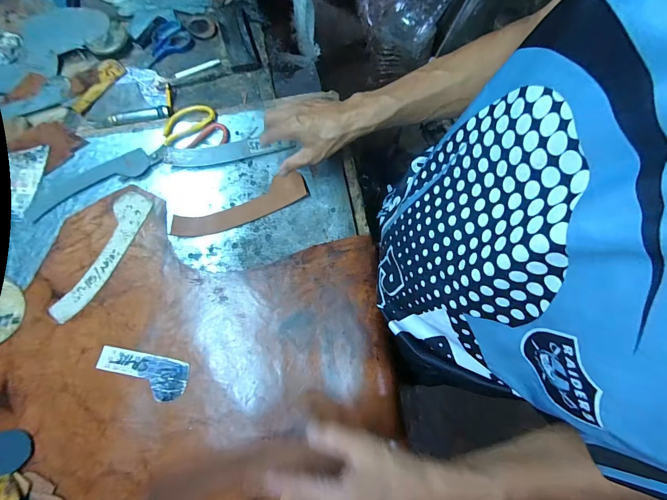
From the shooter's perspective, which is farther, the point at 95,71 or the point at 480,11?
the point at 480,11

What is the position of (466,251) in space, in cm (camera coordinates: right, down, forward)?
(11.5, 0.1, 27.7)

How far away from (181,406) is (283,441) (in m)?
0.143

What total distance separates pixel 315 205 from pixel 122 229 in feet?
0.974

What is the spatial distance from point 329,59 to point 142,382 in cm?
169.2

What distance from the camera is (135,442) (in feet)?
1.346

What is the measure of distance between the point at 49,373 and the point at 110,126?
1.305 ft

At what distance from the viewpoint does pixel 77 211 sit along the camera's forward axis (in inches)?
19.77

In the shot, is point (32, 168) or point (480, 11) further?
point (480, 11)

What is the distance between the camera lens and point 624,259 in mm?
165

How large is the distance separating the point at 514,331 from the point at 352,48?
182.9 centimetres

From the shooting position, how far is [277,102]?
0.559m

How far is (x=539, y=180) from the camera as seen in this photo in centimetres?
21.3

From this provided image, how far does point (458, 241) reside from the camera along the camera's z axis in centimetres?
28.9

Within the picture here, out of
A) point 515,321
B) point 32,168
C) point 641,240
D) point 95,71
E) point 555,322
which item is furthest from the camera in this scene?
point 95,71

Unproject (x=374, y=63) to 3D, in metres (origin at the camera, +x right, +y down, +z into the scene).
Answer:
(0.201, -0.922, 1.587)

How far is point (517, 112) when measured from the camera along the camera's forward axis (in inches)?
8.92

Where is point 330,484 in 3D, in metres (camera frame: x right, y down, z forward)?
(-0.003, 0.200, 0.275)

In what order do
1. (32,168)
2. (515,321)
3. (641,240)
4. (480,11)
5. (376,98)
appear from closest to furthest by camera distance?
(641,240)
(515,321)
(376,98)
(32,168)
(480,11)

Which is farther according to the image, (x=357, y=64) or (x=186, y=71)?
(x=357, y=64)

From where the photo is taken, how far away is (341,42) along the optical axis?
66.76 inches

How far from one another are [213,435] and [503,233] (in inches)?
16.41

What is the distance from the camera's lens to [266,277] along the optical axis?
0.477 m
